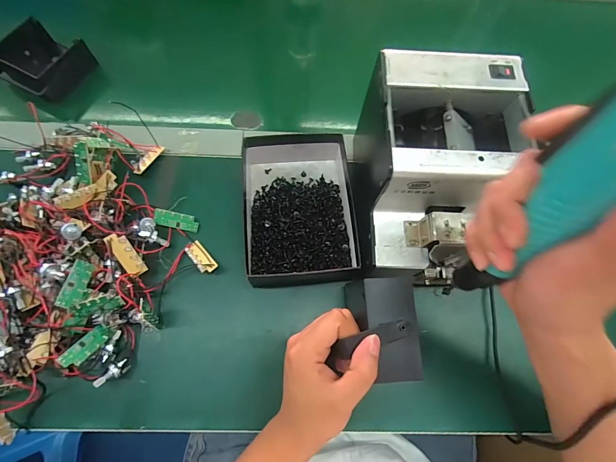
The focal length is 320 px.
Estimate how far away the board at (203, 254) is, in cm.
35.1
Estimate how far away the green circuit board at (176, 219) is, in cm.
36.5
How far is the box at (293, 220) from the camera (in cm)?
36.3
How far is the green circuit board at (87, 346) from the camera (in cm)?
29.5
